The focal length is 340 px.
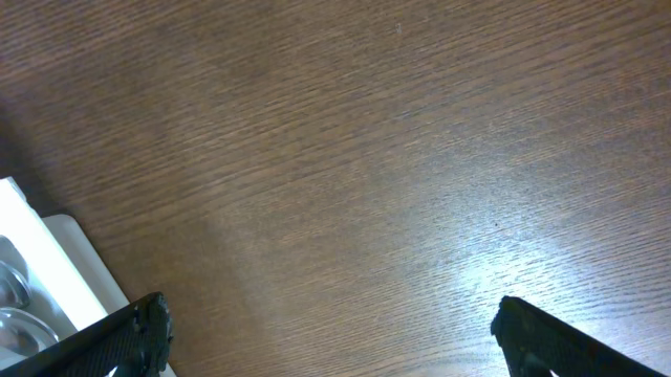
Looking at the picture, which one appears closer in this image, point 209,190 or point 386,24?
point 386,24

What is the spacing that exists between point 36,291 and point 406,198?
23.1cm

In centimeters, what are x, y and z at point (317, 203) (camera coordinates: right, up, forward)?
(-0.9, -1.0, 20.3)

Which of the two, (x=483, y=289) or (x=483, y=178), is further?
(x=483, y=289)

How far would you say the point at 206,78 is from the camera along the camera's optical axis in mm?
181

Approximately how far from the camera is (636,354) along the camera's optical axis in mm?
240

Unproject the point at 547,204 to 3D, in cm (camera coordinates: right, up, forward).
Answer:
(13.1, -1.1, 20.6)

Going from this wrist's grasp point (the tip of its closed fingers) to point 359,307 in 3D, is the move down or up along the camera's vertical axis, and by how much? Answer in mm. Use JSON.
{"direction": "down", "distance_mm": 45}

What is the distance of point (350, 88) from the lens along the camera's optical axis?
0.184m

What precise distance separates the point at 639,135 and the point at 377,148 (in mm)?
151

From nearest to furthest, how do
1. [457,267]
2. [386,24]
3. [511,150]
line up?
[386,24]
[511,150]
[457,267]

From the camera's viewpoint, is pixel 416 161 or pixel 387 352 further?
pixel 387 352

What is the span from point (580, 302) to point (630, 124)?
11.9 cm

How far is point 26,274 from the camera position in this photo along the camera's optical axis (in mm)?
201

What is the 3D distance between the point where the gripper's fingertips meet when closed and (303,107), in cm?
12.2

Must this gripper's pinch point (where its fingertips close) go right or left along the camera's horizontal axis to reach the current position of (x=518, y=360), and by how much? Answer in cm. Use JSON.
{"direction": "right", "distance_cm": 4.7}

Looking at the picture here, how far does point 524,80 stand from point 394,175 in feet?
0.286

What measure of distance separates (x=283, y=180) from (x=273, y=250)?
46mm

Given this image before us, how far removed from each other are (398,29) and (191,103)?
0.385 feet

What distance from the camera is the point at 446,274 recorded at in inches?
8.62

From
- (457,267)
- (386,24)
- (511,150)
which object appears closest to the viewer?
(386,24)

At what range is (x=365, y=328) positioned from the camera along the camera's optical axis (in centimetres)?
23.0

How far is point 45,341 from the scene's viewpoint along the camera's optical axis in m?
0.215

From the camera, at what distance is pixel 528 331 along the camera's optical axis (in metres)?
0.080

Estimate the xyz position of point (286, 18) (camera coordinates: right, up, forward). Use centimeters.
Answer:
(-2.3, 8.7, 17.4)

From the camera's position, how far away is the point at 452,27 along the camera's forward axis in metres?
0.176

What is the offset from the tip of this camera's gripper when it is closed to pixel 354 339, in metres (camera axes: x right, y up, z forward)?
(0.016, -0.070, 0.137)
